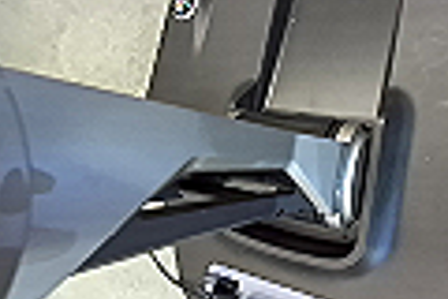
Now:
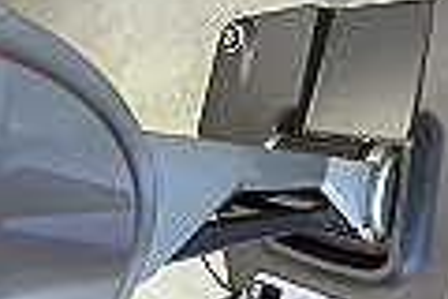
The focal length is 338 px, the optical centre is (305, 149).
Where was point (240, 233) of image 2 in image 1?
[190, 225]
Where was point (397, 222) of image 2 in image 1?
[366, 207]
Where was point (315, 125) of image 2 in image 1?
[277, 102]
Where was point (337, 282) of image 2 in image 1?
[300, 272]
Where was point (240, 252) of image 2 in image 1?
[193, 244]
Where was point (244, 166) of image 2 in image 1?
[189, 138]
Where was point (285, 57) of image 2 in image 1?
[244, 27]
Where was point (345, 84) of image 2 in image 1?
[310, 58]
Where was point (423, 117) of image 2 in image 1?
[393, 95]
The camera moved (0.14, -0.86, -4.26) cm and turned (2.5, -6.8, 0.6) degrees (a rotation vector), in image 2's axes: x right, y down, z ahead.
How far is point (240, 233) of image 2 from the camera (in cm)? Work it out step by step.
Same point in image 1: (190, 225)
Lens distortion: small
With the camera's turn undone = (190, 225) rotated by (-2.5, 6.8, -0.6) degrees = (233, 239)
Shift in x = 233 - 240 = -7 px, too small to triangulate
Depth by eye ≈ 24.2 cm
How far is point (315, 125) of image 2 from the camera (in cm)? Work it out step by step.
Same point in image 1: (277, 102)
Lens distortion: small
With the camera's turn undone = (277, 102) rotated by (-2.5, 6.8, -0.6) degrees = (317, 117)
Shift in y = 117 - 125 = -8 px, too small to triangulate
Depth by eye ≈ 56.4 cm
